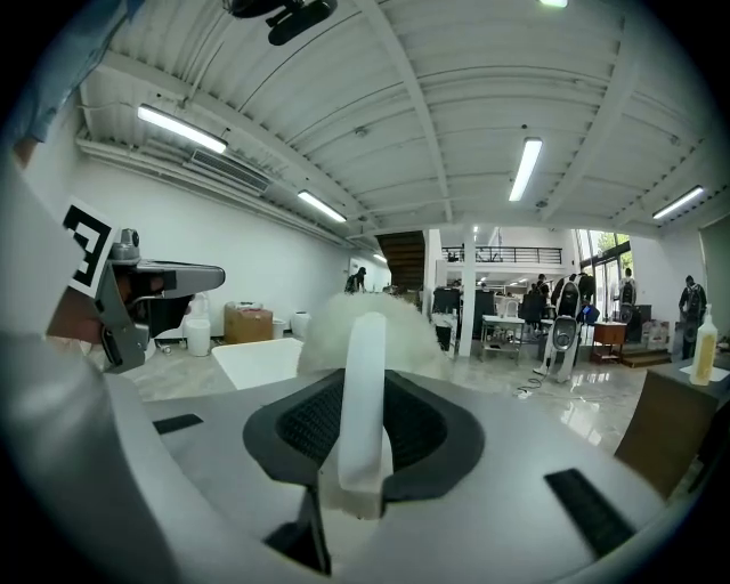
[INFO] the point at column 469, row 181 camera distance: 7.0 feet
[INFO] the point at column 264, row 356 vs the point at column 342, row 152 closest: The point at column 264, row 356
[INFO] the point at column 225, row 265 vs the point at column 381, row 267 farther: The point at column 381, row 267
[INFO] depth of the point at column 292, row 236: 12.2 feet
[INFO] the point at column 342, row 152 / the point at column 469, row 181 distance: 6.1 feet
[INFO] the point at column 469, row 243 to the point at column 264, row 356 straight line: 11.6 feet
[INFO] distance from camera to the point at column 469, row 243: 9.7 feet
